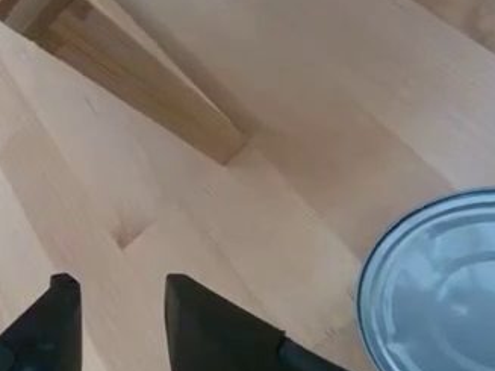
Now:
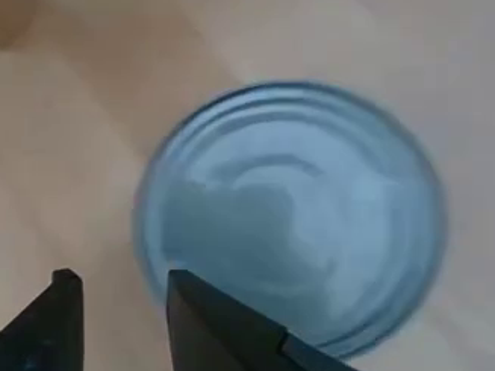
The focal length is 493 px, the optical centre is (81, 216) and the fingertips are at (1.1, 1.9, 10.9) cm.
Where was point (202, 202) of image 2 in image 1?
[422, 293]
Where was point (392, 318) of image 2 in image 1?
out of view
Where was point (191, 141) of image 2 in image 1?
[406, 240]
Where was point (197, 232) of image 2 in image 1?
[419, 320]
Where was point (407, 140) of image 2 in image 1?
out of view
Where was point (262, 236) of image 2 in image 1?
[493, 326]
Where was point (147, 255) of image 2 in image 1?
[370, 337]
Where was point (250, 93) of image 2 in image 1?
[462, 198]
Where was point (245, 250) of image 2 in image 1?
[472, 338]
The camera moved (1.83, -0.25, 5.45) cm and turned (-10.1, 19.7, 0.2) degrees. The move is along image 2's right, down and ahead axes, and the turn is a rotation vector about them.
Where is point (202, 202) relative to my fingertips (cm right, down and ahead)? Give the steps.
Same point in image 1: (422, 293)
Lens distortion: small
Corrected for the turn = (422, 293) rotated by (10.1, -19.7, -0.2) degrees = (211, 199)
Parallax in x = 211 - 202 = 9 px, too small to triangulate
Depth by eye ≈ 15.6 cm
Right of the camera = (x - centre x) * depth / focal length = (202 - 81) * 15.6 / 493 = 3.8 cm
Down from the camera = (y - centre y) * depth / focal length = (202 - 216) * 15.6 / 493 = -0.4 cm
From the fingertips = (right, down, depth) - fingertips = (3.8, -0.4, 15.6) - (1.1, 1.9, 10.9) = (2.7, -2.3, 4.7) cm
Between the fingers? no
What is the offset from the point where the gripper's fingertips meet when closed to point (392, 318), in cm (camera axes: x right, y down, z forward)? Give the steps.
Same point in image 1: out of view, so can't triangulate
Depth by eye ≈ 14.0 cm
Right of the camera ≈ 9.0 cm
Down from the camera ≈ 2.9 cm
From the fingertips = (right, down, depth) - fingertips = (9.0, 2.9, 14.0) - (1.1, 1.9, 10.9) = (7.9, 1.0, 3.1) cm
Between the fingers? no
